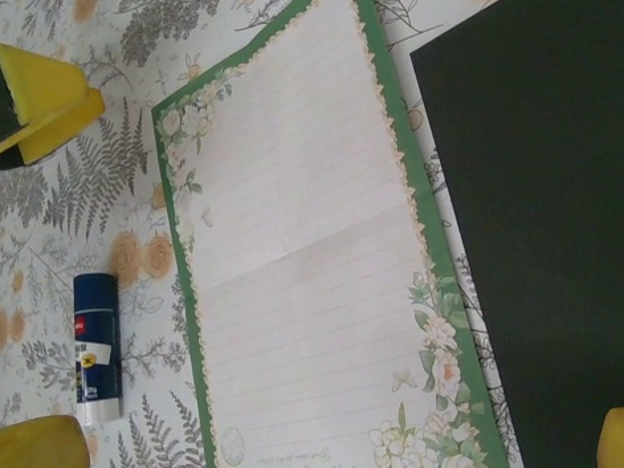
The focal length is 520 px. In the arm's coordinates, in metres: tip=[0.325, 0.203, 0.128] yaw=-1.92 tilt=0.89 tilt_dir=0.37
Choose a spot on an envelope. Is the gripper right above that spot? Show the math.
Envelope: at (599, 190)
Going straight down, the gripper lands at: (542, 387)
Offset right in the picture ≈ 0.025 m
Offset up in the picture ≈ 0.066 m
Picture right, in the arm's axes = (cos(yaw), sin(yaw)) = (cos(-1.92), sin(-1.92)) = (-0.342, -0.940)
Picture up, in the arm's axes = (-sin(yaw), cos(yaw)) = (0.940, -0.342)
Move = offset right × picture right + offset up × picture up = 0.025 × (-0.342, -0.940) + 0.066 × (0.940, -0.342) = (0.053, -0.046) m
Goal = tip + move = (0.325, 0.203) + (0.053, -0.046) = (0.378, 0.157) m
Length of the move = √(0.053² + (-0.046)²) = 0.070 m
Lined up (within 0.02 m)? 0.070 ≥ 0.02, so no
